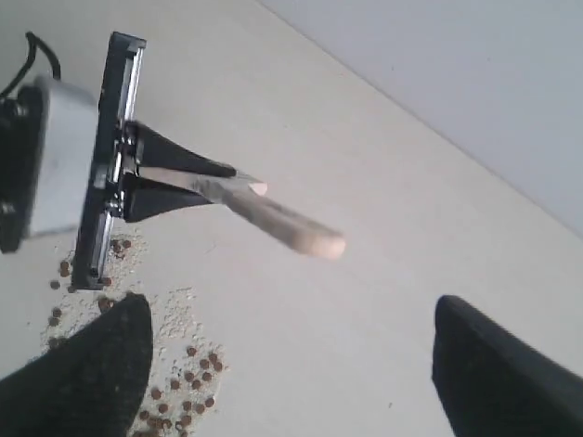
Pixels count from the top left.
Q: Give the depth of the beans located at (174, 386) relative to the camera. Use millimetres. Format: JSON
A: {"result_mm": 415}
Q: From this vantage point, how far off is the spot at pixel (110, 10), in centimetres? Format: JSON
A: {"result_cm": 60.9}
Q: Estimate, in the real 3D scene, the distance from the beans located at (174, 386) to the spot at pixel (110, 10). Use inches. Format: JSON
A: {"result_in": 19.3}
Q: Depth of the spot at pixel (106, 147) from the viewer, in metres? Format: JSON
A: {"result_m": 0.227}
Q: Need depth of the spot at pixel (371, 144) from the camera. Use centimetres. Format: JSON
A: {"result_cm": 52.6}
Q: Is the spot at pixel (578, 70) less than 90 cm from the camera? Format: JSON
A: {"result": true}
